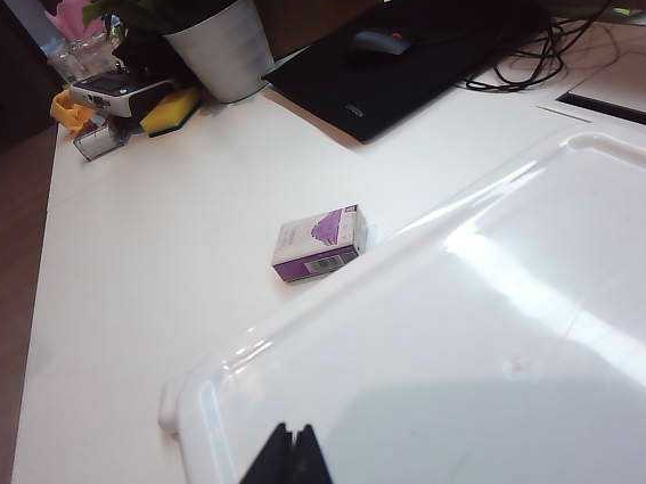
The mouse located at (379, 43) has a depth from the camera of 0.666 m.
In the depth comparison of the spot at (384, 160) and the plant pot located at (219, 41), the closer one is the spot at (384, 160).
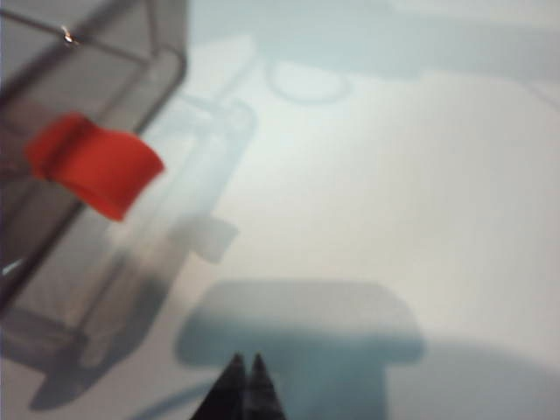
The spot at (533, 336) has a depth from the camera of 0.153 m.
In the depth comparison of the spot at (472, 286) and the spot at (52, 371), the closer one is the spot at (52, 371).
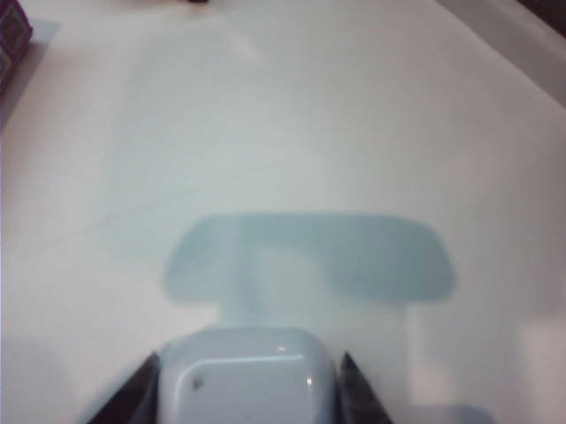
The glossy white earphone case located at (248, 380) has a depth from the camera of 0.088 m.
In the depth comparison of the spot at (237, 32) and the spot at (76, 380), the closer one is the spot at (76, 380).
